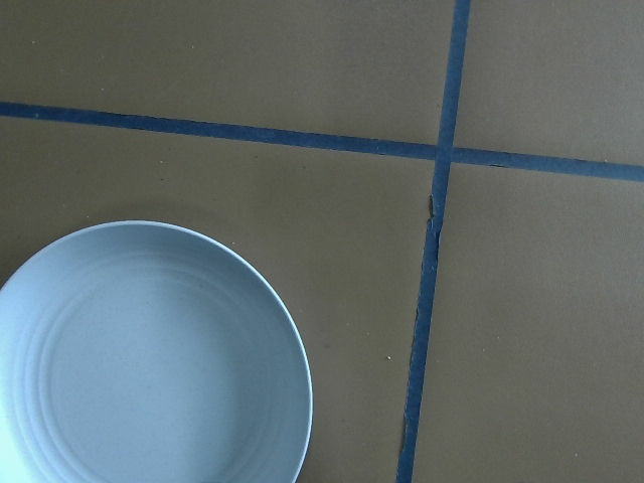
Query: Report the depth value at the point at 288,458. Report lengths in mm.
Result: 298 millimetres
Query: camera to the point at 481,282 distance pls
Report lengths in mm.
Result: 312 millimetres
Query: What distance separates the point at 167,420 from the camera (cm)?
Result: 31.6 centimetres
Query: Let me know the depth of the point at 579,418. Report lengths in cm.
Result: 30.9 centimetres
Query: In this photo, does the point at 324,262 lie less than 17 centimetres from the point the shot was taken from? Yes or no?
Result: no
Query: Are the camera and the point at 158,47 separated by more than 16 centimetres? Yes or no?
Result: yes
